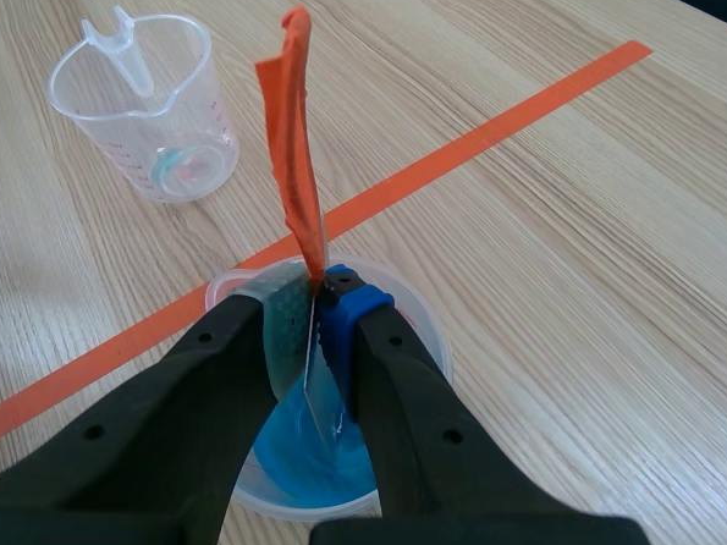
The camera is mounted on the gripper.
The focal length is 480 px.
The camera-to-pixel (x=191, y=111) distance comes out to 26cm.
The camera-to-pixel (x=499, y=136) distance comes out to 32cm.
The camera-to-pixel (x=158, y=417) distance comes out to 7cm.
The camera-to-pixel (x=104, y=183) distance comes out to 34cm.
